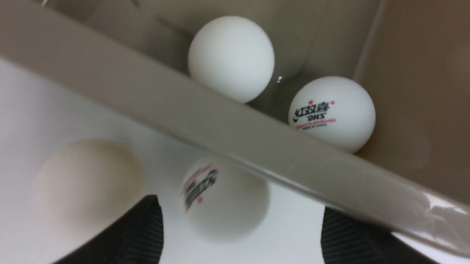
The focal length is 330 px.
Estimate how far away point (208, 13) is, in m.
0.186
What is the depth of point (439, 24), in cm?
15.5
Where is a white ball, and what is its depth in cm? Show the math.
Pixel: (230, 57)
Opposite edges: (194, 37), (272, 74)
Span in pixels = sqrt((272 - 194)**2 + (74 - 37)**2) = 86 px
Real span ~ 3.8 cm
Depth = focal length * real span / span in pixels = 330 * 3.8 / 86 = 14.6 cm
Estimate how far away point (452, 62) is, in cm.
13.7
